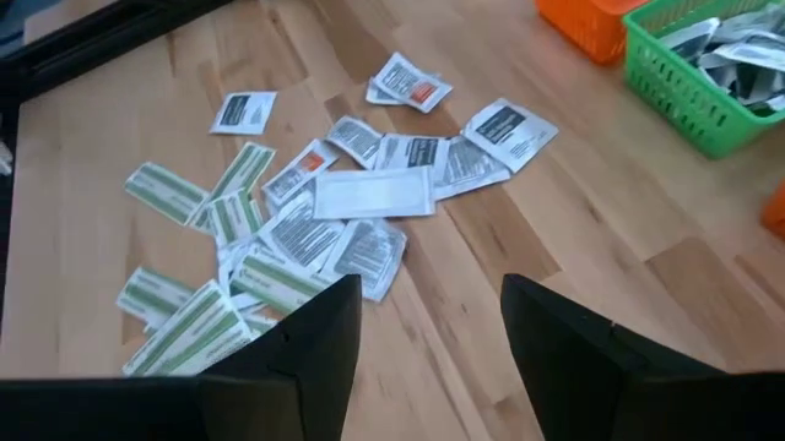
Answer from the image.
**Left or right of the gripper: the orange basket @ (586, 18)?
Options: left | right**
right

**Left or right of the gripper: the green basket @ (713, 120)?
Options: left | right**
right

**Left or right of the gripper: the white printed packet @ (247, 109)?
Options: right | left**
left

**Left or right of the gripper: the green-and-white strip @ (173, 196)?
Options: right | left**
left

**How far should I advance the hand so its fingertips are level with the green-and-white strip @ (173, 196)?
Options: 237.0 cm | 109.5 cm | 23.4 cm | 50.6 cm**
23.4 cm

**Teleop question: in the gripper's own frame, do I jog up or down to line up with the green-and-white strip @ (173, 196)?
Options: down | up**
down

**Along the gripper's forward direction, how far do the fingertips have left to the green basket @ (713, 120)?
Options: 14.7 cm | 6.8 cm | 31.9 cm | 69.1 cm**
14.7 cm

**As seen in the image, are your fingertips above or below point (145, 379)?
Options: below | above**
above

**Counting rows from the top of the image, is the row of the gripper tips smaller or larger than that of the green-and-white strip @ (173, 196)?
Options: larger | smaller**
larger

